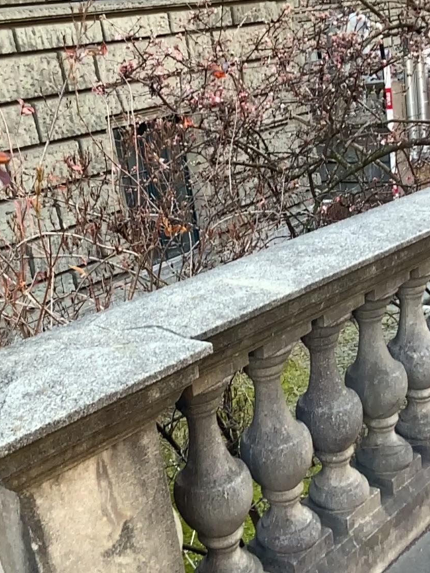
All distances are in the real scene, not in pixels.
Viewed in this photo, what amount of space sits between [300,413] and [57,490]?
0.95 metres

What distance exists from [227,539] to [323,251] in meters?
0.79

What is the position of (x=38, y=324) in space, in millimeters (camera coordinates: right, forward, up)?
(-391, 1835, -84)

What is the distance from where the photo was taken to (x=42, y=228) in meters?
2.12

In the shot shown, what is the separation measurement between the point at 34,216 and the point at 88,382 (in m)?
0.82

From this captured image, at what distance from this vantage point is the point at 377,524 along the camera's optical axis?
252 cm

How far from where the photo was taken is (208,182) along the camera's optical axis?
2.60 meters

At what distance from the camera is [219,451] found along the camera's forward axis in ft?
6.66

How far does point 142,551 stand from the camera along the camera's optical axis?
5.56ft

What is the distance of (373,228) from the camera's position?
2.42m

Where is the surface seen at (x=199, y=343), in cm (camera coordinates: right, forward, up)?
(-3, 165, -12)

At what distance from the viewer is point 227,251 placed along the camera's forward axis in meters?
2.63

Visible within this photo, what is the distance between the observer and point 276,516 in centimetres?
230

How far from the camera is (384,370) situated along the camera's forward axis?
2.49 m

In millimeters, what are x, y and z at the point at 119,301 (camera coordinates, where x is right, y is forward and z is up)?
(-237, 2042, -37)
